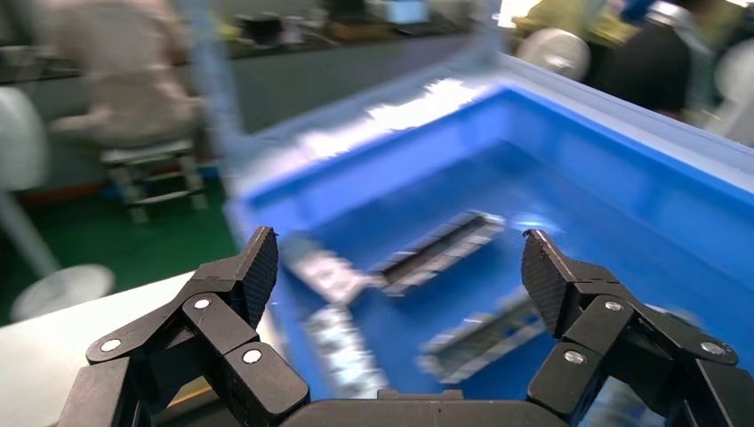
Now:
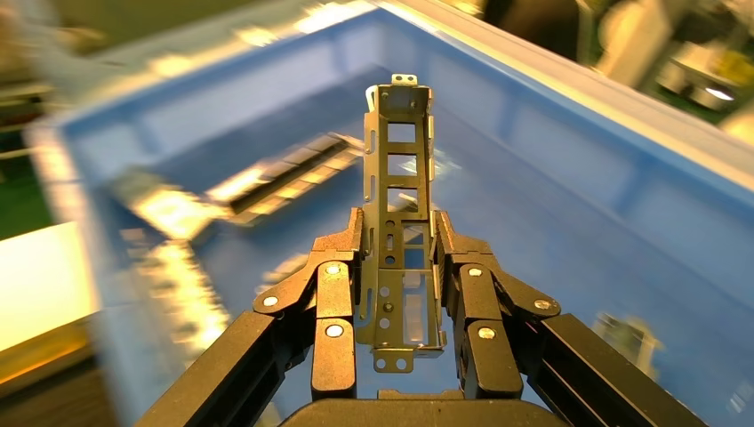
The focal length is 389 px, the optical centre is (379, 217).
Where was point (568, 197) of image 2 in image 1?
[731, 284]
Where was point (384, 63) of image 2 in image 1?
[512, 138]
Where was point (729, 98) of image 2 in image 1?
out of view
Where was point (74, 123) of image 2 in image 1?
[256, 197]
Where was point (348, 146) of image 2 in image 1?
[486, 222]
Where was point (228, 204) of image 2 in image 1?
[380, 272]
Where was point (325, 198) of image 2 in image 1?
[466, 271]
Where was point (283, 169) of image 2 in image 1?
[427, 242]
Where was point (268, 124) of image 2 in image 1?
[405, 196]
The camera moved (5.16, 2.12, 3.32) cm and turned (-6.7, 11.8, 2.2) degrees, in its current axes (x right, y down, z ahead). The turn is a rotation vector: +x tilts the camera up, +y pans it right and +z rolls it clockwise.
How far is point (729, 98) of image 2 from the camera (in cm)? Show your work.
In image 1: out of view, so can't triangulate
Depth by eye ≈ 181.6 cm
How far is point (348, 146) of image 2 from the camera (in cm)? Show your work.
In image 1: (486, 222)
Lens distortion: small
Corrected for the turn = (486, 222) rotated by (6.7, -11.8, -2.2) degrees = (403, 174)
Parallax in x = 403 - 348 = 55 px
Pixels from centre = 403 - 379 = 24 px
Depth = (focal length × move right - pixels from centre × move ahead) / parallax = (389 × 5.16 - 24 × 3.32) / 55 = (2007.24 - 79.68) / 55 = 1927.56 / 55 = 35.0 cm
